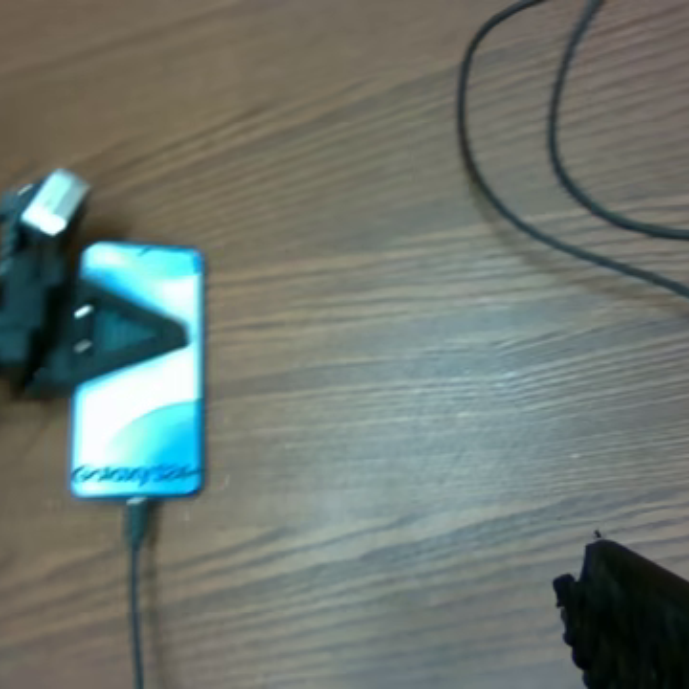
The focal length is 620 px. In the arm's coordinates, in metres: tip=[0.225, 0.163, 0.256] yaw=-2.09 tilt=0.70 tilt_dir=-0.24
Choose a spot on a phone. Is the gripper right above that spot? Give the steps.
Phone: at (138, 408)
Spot straight below the gripper: (390, 512)
Gap right in the image ~ -0.145 m
Gap up in the image ~ 0.059 m
Image right, in the arm's axes = (cos(yaw), sin(yaw)) = (cos(-2.09), sin(-2.09)) = (-0.496, -0.868)
Image up, in the arm's axes = (-sin(yaw), cos(yaw)) = (0.868, -0.496)
Move = gap right * image right + gap up * image up = -0.145 * (-0.496, -0.868) + 0.059 * (0.868, -0.496) = (0.123, 0.097) m
Goal = tip + move = (0.225, 0.163) + (0.123, 0.097) = (0.348, 0.260) m
Length of the move = sqrt(0.123**2 + 0.097**2) = 0.157 m
Lined up (within 0.02 m)? 0.157 >= 0.02, so no
